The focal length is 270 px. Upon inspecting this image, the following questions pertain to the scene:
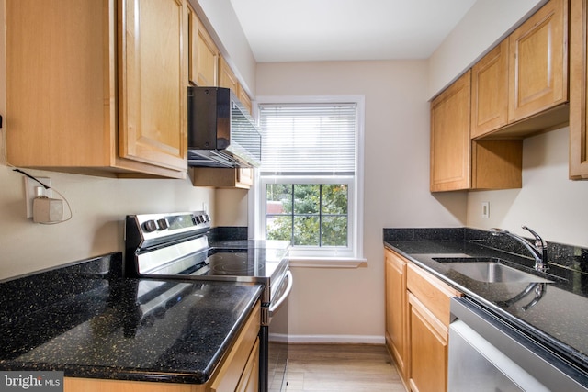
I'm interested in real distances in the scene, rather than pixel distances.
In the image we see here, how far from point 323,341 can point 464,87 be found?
2.22 m

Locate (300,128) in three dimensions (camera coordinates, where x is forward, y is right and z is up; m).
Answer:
(2.41, 0.06, 0.60)

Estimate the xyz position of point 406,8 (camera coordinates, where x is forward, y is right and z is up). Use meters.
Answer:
(1.70, 0.71, 1.18)

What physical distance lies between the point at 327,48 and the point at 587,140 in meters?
1.71

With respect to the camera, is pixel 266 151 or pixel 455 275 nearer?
pixel 455 275

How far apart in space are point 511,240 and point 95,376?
2.19 meters

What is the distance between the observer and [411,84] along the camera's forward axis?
7.59 ft

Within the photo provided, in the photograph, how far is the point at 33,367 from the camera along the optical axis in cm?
55

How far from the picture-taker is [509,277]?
4.94 feet

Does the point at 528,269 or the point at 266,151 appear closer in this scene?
the point at 528,269

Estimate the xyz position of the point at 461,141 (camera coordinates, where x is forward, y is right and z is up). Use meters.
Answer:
(1.86, 1.15, 0.37)

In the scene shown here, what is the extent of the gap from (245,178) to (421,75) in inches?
67.8

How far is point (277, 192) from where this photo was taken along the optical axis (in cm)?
247

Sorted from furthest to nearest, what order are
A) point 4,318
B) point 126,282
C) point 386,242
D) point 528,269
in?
point 386,242 > point 528,269 > point 126,282 > point 4,318

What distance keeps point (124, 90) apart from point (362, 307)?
227cm

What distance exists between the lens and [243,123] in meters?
1.40

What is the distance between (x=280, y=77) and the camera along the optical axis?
237 centimetres

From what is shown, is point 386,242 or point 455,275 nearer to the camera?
point 455,275

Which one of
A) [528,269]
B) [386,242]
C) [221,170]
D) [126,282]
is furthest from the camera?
[386,242]

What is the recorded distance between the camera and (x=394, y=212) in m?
2.31

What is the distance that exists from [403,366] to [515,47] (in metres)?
1.96

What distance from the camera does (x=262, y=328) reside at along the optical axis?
1158 millimetres

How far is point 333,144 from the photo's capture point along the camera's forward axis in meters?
2.40
